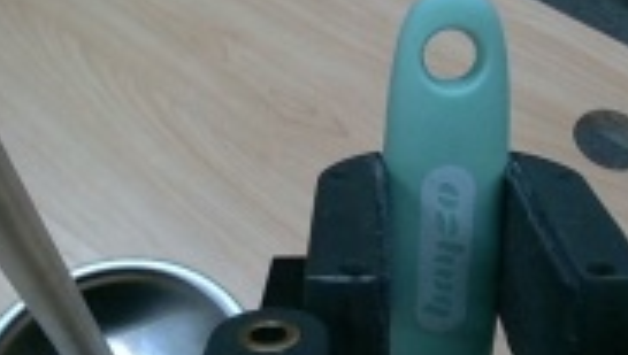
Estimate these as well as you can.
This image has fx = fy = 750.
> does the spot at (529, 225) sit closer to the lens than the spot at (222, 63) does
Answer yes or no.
Yes
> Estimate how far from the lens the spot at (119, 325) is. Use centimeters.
39.3 centimeters
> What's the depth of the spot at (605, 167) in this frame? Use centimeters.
45.0 centimeters
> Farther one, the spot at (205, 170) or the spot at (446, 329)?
The spot at (205, 170)
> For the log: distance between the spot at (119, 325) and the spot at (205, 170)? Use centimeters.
10.5 centimeters
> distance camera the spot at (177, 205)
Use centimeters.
43.6 centimeters
